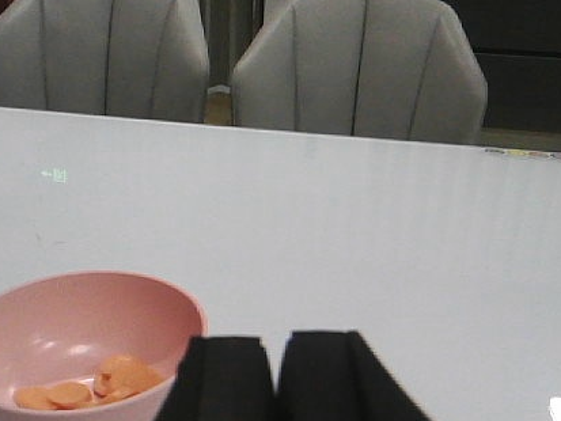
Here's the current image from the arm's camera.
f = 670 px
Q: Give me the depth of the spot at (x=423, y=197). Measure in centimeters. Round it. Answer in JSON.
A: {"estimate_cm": 73}
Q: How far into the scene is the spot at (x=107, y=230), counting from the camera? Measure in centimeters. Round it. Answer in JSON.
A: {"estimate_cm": 61}
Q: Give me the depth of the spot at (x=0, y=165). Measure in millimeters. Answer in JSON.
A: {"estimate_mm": 745}
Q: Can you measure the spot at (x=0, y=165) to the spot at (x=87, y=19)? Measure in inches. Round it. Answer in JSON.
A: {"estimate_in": 31}
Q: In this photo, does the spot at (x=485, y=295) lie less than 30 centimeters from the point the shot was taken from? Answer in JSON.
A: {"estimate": false}
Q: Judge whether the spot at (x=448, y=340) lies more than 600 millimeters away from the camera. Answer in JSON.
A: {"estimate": false}
